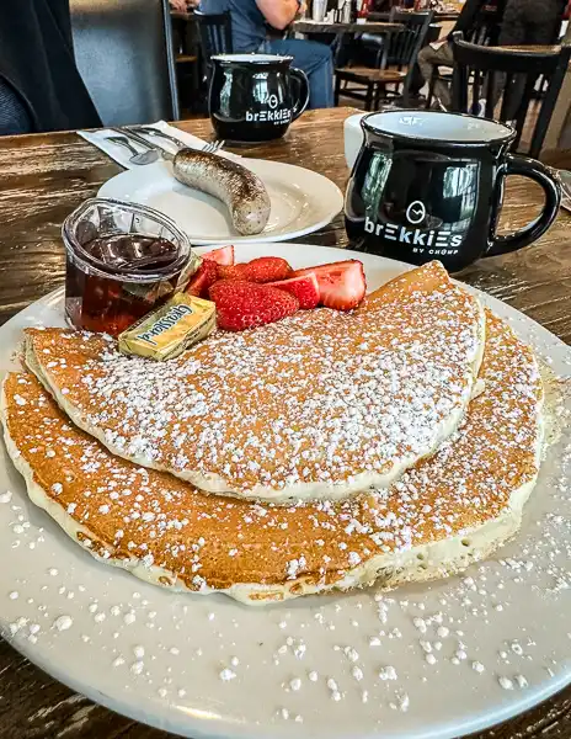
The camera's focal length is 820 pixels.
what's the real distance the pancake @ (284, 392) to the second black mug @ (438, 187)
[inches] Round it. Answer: Roughly 6 inches
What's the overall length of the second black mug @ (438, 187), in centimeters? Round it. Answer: Roughly 11 centimeters
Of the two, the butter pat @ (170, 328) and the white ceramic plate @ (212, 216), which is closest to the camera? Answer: The butter pat
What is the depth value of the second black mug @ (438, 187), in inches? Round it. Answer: Roughly 17 inches
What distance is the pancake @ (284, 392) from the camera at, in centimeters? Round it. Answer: Roughly 34 centimeters
